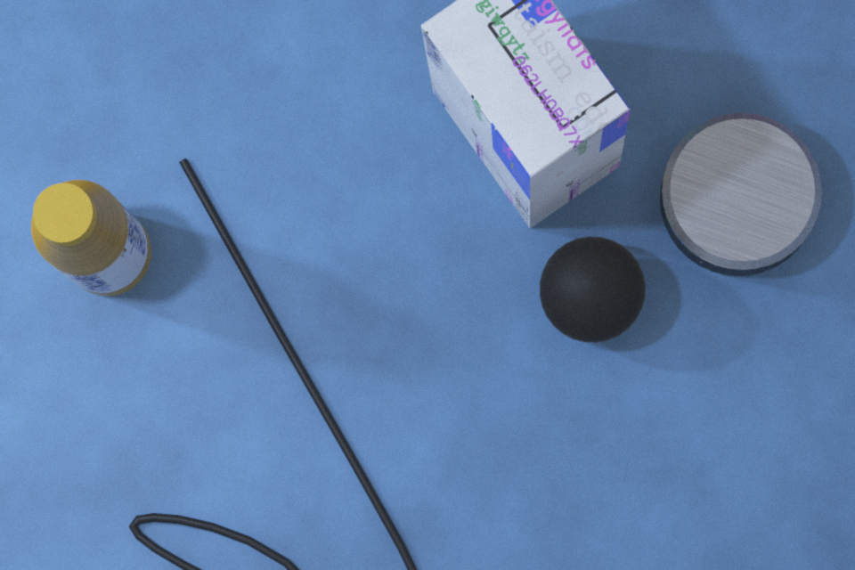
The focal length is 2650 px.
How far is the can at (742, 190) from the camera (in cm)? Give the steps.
Real size: about 8.8 cm
Edge pixels: (694, 262), (785, 126)
Size in pixels = sqrt((785 - 694)^2 + (262 - 126)^2) = 164 px
Distance = focal length * real size / size in pixels = 2650 * 8.8 / 164 = 142.2 cm
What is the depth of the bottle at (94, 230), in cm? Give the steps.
Real size: about 4.6 cm
Edge pixels: (63, 272), (117, 201)
Size in pixels = sqrt((117 - 63)^2 + (272 - 201)^2) = 89 px
Distance = focal length * real size / size in pixels = 2650 * 4.6 / 89 = 137.0 cm
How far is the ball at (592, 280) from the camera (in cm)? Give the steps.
Real size: about 5.6 cm
Edge pixels: (592, 237), (592, 342)
Size in pixels = 342 - 237 = 105 px
Distance = focal length * real size / size in pixels = 2650 * 5.6 / 105 = 141.3 cm
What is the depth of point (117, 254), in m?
1.364
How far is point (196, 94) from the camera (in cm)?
146.7
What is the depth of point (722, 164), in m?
1.415
